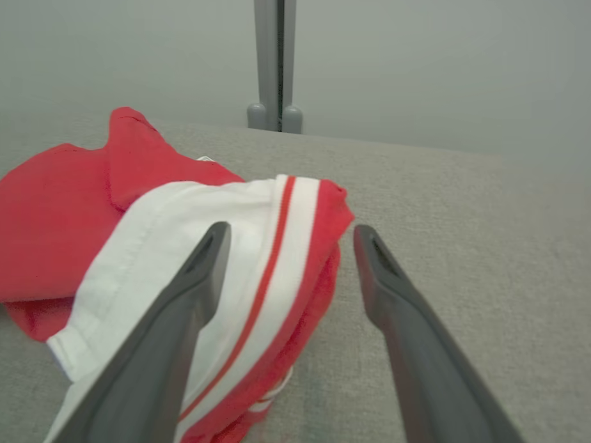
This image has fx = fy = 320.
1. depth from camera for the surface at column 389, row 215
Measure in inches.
Around 9.8 inches
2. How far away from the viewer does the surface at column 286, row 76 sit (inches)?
Around 21.7 inches
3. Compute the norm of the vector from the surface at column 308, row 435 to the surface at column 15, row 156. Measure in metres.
Around 0.343 metres
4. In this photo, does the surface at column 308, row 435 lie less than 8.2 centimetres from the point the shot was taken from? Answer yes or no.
No
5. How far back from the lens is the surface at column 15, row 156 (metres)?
Around 0.285 metres
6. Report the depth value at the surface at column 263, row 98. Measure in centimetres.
Around 58.2 centimetres
